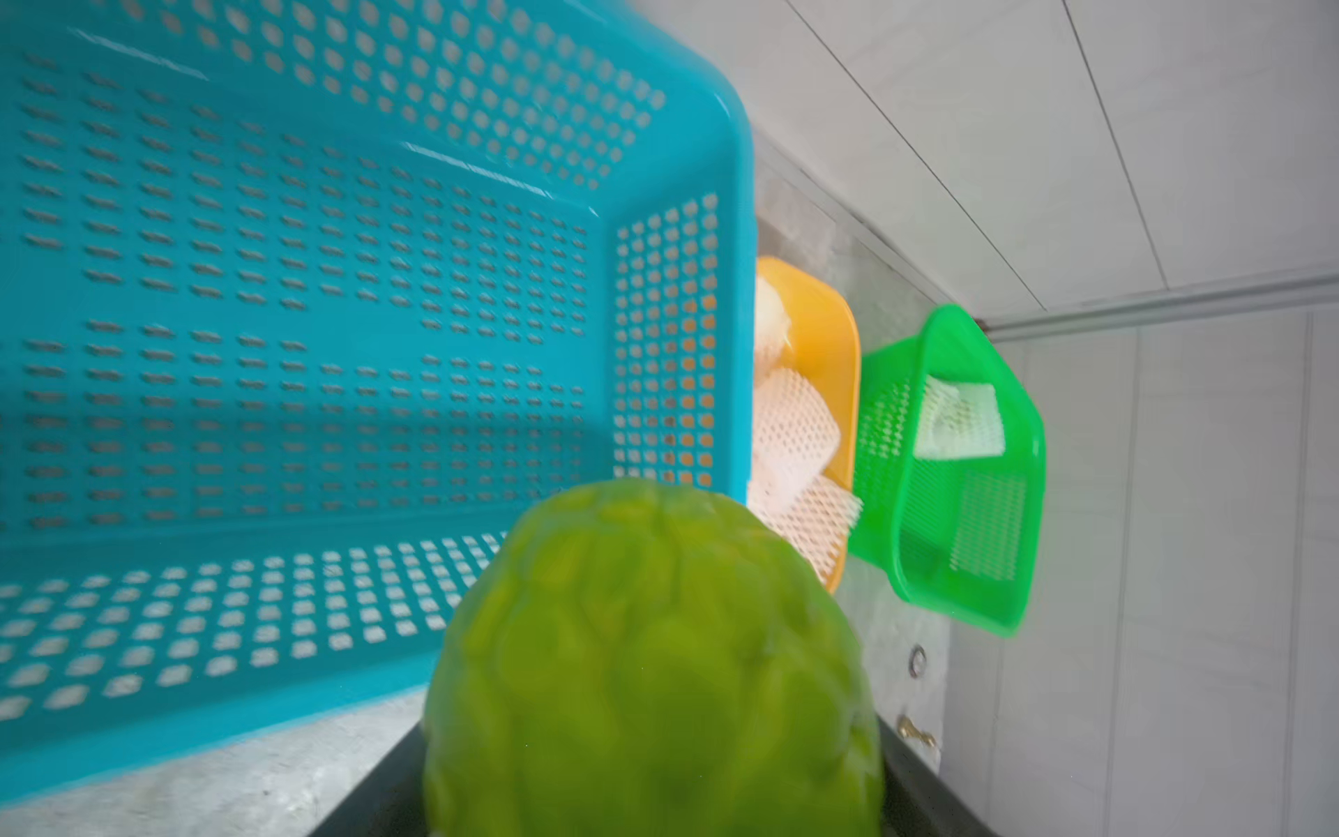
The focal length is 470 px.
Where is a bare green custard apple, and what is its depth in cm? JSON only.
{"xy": [648, 695], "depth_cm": 5.6}
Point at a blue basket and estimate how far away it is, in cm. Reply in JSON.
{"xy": [379, 236], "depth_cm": 23.4}
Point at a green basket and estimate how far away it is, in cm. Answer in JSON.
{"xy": [950, 521], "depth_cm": 64.8}
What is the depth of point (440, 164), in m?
0.251
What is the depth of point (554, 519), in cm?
7.5
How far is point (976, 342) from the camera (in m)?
0.466
